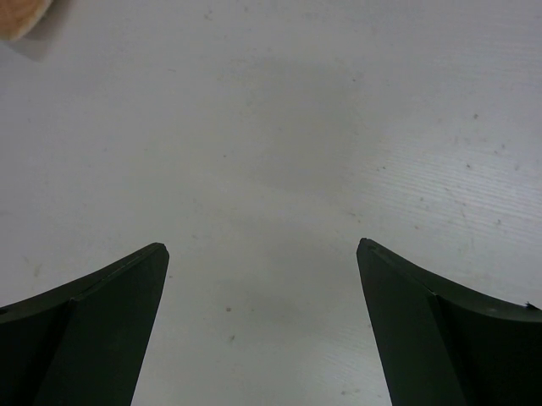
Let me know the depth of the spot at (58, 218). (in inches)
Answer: 15.2 in
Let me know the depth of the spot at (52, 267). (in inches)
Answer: 15.2 in
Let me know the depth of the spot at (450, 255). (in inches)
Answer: 10.4 in
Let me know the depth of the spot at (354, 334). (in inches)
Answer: 11.1 in
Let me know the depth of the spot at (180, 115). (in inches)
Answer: 13.5 in
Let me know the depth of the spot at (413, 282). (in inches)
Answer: 3.6 in
